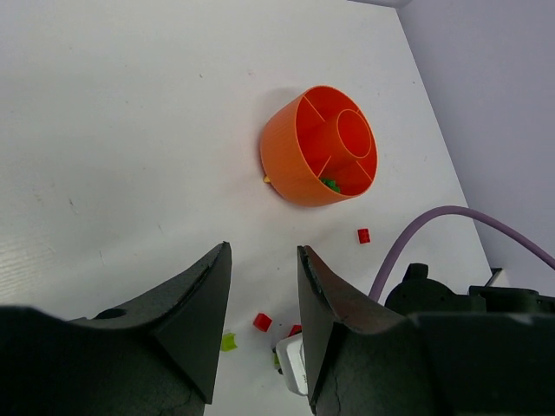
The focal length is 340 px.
- Report the distance the smooth red lego near x=263, y=321 lies ahead of the fingertips along the gripper's heading. Answer in centimetres. A rough figure will do. Say it as you would aloud.
- eight centimetres
